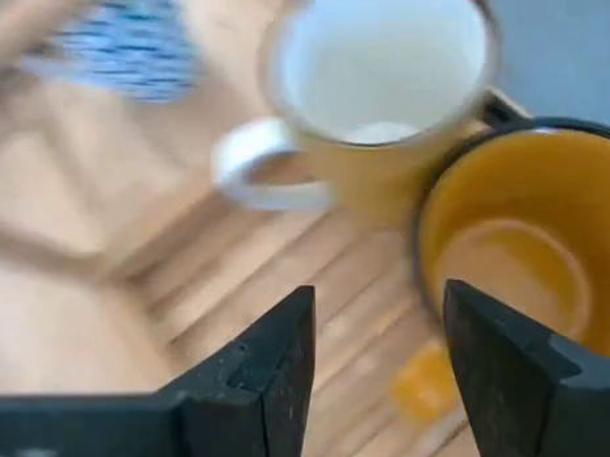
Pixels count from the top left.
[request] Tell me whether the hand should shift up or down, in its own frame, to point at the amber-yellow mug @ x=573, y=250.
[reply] down
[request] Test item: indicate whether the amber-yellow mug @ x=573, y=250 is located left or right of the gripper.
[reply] right
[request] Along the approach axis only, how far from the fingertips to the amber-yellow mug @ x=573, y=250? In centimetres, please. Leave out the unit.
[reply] 10.3
